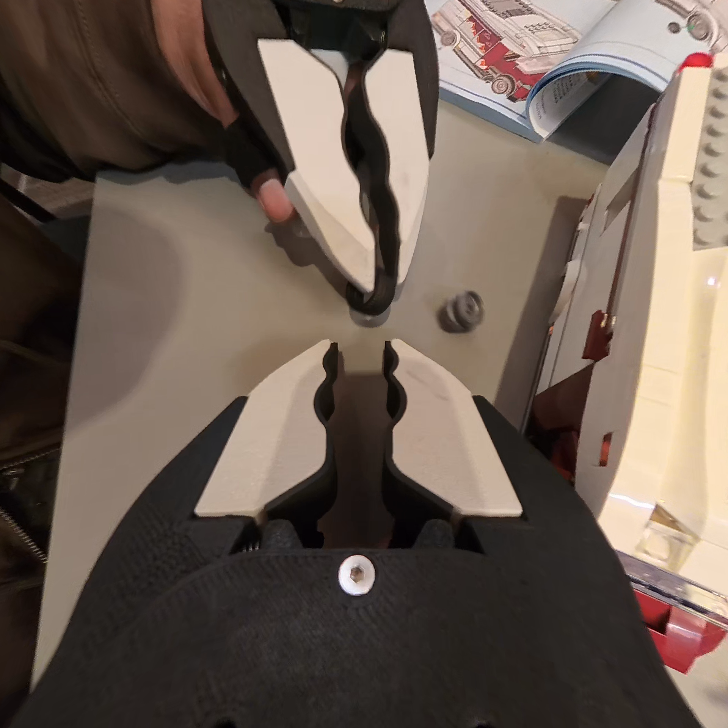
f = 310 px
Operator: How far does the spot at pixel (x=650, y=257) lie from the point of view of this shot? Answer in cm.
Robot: 8.3 cm
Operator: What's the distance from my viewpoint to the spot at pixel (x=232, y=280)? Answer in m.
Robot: 0.200 m
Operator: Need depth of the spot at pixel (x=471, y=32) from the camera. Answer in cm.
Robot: 22.7 cm
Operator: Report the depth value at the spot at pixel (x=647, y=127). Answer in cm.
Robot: 11.4 cm
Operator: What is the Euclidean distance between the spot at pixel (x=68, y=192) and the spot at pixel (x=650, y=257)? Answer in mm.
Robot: 1973 mm
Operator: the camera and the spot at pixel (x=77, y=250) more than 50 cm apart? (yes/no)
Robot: no
